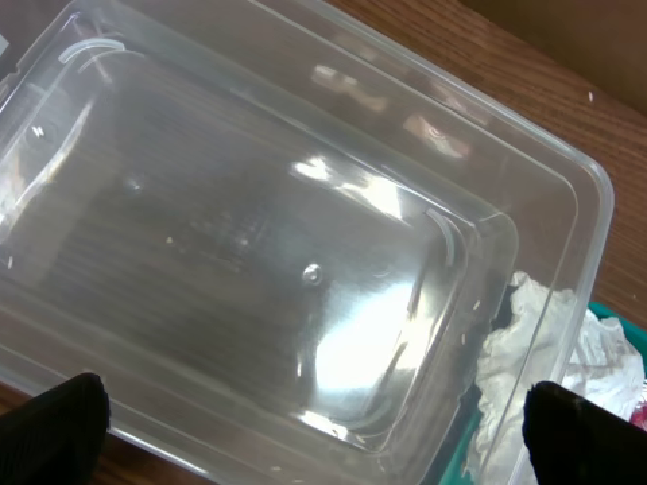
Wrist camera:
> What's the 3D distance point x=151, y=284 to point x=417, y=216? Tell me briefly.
Roughly 17.0 centimeters.
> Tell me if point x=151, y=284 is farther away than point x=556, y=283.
yes
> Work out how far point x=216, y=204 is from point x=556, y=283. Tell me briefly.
Approximately 18.9 centimeters.
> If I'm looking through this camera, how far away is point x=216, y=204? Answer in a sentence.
I'd estimate 26.8 centimeters.
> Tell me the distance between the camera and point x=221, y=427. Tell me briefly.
Around 25.1 centimeters.
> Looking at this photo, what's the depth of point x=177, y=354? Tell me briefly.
Close to 25.3 centimeters.
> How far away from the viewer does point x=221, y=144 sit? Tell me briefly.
Roughly 27.4 centimeters from the viewpoint.
